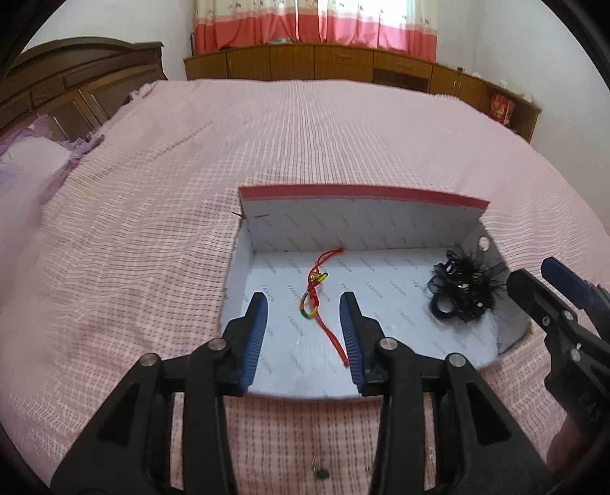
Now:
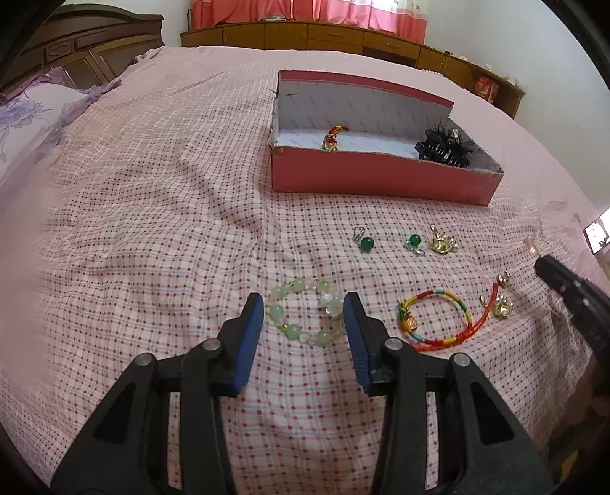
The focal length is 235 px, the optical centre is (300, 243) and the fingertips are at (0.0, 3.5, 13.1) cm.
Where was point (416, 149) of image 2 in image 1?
[431, 280]
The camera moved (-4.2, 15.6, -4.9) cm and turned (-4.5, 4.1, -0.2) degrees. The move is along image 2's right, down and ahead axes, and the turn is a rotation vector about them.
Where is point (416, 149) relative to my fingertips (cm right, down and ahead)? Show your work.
In image 1: (431, 280)
Lens distortion: too large to triangulate
Depth ≈ 27.3 cm
Right of the camera ≈ 15.8 cm
Down from the camera ≈ -12.8 cm
Offset = (right, down, depth) - fingertips = (15.8, -12.8, 27.3) - (0.0, 3.5, 13.1) = (15.8, -16.3, 14.2) cm
Between the fingers? no
